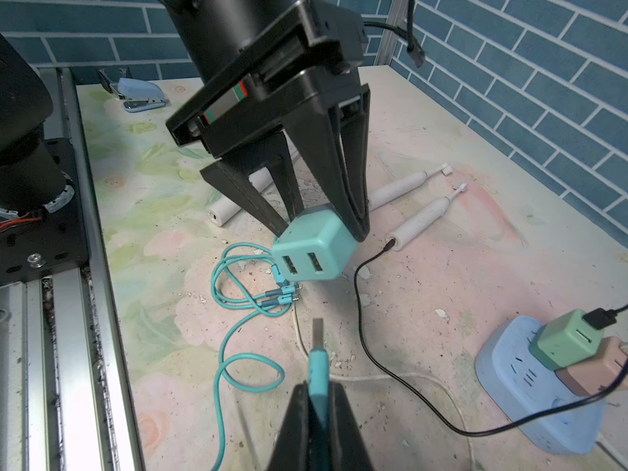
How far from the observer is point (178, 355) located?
0.765ft

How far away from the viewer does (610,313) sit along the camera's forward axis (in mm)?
224

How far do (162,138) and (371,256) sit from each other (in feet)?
1.154

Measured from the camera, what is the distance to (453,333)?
297 mm

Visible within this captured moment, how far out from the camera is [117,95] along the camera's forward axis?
44.4 cm

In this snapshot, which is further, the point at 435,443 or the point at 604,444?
the point at 604,444

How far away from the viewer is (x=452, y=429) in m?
0.236

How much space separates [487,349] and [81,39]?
725 mm

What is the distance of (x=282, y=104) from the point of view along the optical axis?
0.116m

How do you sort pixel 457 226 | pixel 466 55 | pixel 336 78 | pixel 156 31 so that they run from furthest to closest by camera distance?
pixel 466 55, pixel 156 31, pixel 457 226, pixel 336 78

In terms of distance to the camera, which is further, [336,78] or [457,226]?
[457,226]

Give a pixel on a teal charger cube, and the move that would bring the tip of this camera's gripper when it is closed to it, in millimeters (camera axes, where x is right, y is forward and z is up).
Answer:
[313,253], offset (0, 57, 44)

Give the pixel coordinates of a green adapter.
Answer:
(568,338)

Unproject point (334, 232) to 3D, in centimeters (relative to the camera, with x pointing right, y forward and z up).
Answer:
(1.2, 14.7, 0.1)

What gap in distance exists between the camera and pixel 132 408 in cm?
20.9

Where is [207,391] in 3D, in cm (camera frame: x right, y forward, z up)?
(-9.1, 22.1, -12.3)

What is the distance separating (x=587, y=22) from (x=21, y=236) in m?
0.825

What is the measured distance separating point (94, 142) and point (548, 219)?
0.727 m

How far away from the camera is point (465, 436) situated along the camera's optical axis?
235mm
